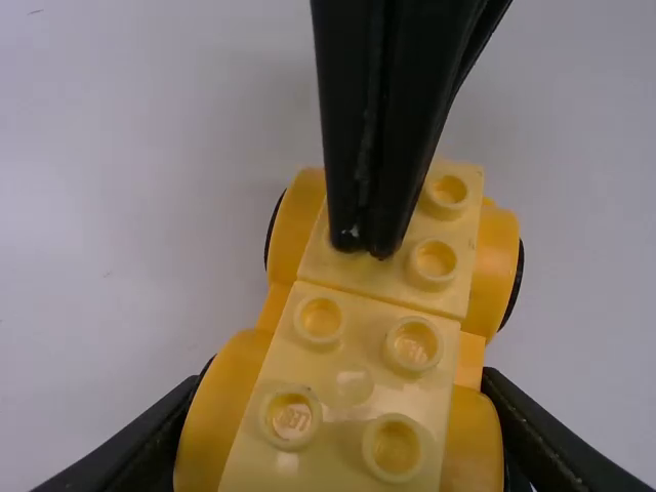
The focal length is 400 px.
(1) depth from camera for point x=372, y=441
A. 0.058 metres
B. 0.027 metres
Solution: A
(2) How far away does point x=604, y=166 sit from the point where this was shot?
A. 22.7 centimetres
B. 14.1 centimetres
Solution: B
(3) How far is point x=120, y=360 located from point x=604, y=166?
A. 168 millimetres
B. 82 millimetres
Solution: A
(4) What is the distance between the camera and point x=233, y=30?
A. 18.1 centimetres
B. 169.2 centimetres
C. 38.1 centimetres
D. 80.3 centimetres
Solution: A
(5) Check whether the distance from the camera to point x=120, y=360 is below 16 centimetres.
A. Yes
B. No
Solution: A
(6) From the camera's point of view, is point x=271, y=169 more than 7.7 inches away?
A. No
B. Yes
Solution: A
